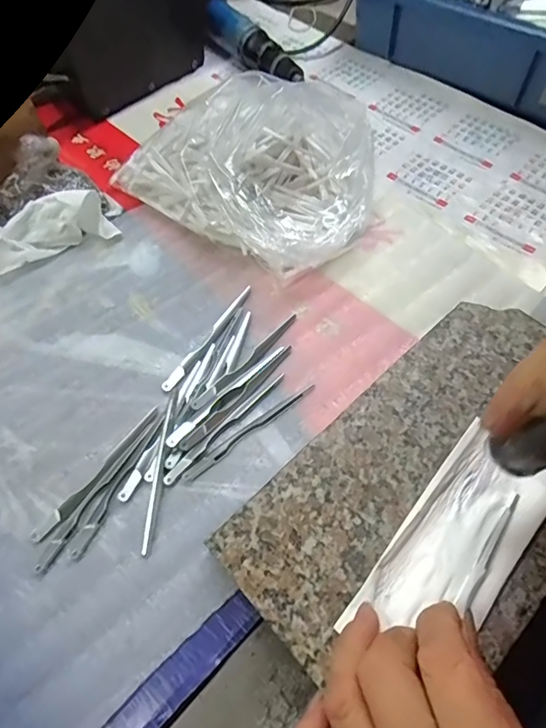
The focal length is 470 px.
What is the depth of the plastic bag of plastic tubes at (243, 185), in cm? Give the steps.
Opposite edges: (156, 130), (363, 232)
Physical span across the view ≈ 18.4 cm
Apparent span = √((363 - 156)² + (232 - 130)²) = 231 px
Distance = focal length × physical span / apparent span = 470 × 18.4 / 231 = 37.4 cm
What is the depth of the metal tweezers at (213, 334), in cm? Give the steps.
Opposite edges: (250, 290), (163, 391)
Physical span across the view ≈ 9.7 cm
Apparent span = √((250 - 163)² + (391 - 290)²) = 133 px
Distance = focal length × physical span / apparent span = 470 × 9.7 / 133 = 34.3 cm
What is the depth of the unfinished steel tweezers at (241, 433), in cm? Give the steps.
Opposite edges: (184, 480), (310, 385)
Physical span across the view ≈ 10.2 cm
Apparent span = √((310 - 184)² + (480 - 385)²) = 158 px
Distance = focal length × physical span / apparent span = 470 × 10.2 / 158 = 30.3 cm
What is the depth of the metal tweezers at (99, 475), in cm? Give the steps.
Opposite edges: (159, 410), (34, 542)
Physical span across the view ≈ 11.4 cm
Apparent span = √((159 - 34)² + (542 - 410)²) = 182 px
Distance = focal length × physical span / apparent span = 470 × 11.4 / 182 = 29.4 cm
